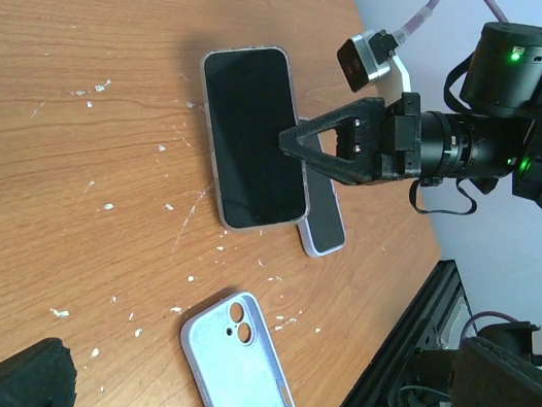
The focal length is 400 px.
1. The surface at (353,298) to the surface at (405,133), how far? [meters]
0.232 m
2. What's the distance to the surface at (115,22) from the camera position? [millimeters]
304 mm
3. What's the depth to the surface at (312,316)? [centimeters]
40.0 cm
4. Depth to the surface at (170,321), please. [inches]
10.8 in
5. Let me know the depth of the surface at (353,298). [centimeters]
47.1 cm
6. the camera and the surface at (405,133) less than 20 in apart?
Yes
